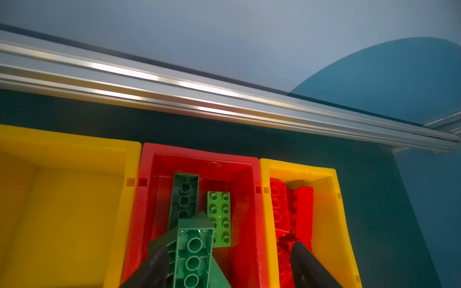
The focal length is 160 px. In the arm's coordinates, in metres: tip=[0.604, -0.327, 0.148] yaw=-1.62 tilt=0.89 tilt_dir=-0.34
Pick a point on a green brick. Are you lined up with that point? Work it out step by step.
Green brick: at (194, 251)
Spot straight below the gripper: (202, 241)
Error right in the picture ≈ -0.007 m
Error up in the picture ≈ -0.007 m
Picture right, in the arm's axes = (cos(yaw), sin(yaw)) = (cos(-1.62), sin(-1.62)) = (-0.049, -0.999)
Picture up, in the arm's axes = (-sin(yaw), cos(yaw)) = (0.999, -0.049)
Move = error right × picture right + error up × picture up = -0.007 × (-0.049, -0.999) + (-0.007) × (0.999, -0.049) = (-0.007, 0.007) m
Goal = tip + move = (0.604, -0.327) + (-0.007, 0.007) = (0.597, -0.320) m
Length of the move = √((-0.007)² + 0.007²) = 0.010 m
Lined up (within 0.02 m)? 0.010 < 0.02, so yes
